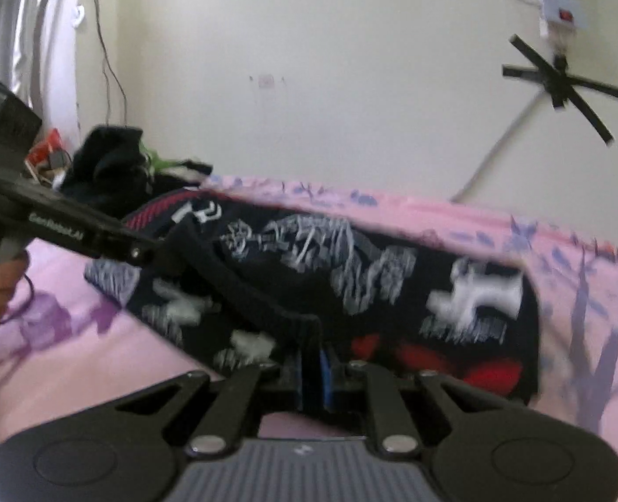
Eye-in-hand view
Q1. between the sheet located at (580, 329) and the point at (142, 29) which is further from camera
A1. point at (142, 29)

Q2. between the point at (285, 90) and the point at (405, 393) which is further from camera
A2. point at (285, 90)

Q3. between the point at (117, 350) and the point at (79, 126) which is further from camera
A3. point at (79, 126)

